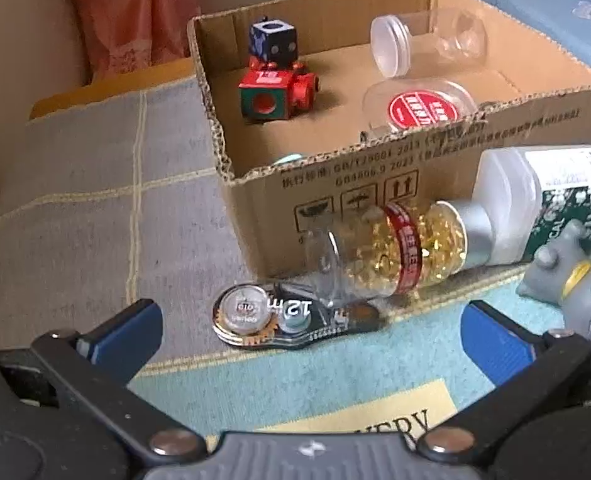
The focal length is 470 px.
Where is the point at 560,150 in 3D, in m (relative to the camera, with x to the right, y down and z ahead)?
(0.144, -0.046, 0.221)

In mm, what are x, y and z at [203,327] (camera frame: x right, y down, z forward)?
(-50, 48, 248)

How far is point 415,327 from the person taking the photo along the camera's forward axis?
236mm

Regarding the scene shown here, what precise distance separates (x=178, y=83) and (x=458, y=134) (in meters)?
0.30

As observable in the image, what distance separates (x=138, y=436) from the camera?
65 millimetres

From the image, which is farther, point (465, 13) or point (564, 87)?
point (465, 13)

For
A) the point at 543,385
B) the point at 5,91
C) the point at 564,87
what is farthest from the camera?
the point at 5,91

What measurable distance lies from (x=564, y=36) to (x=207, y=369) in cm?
85.7

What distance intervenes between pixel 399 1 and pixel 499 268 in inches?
11.77

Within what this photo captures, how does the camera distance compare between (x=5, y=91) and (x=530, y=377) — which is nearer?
(x=530, y=377)

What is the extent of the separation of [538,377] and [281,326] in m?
0.17

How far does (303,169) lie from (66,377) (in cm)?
15.1

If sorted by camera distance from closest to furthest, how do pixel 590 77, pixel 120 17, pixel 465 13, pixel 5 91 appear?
pixel 590 77 < pixel 465 13 < pixel 5 91 < pixel 120 17

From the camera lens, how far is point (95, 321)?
0.826 feet

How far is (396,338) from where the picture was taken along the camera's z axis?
23.3cm

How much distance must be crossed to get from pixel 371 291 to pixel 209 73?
285 mm

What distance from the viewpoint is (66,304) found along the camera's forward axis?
0.26 metres

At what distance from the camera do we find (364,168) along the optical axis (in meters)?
0.22

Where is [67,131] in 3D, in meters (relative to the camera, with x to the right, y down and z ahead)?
(-0.214, -0.096, 0.392)

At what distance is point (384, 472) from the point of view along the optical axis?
0.05 meters

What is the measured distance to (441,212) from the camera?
0.23 metres

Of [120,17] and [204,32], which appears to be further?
[120,17]

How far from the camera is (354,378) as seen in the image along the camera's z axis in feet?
0.72
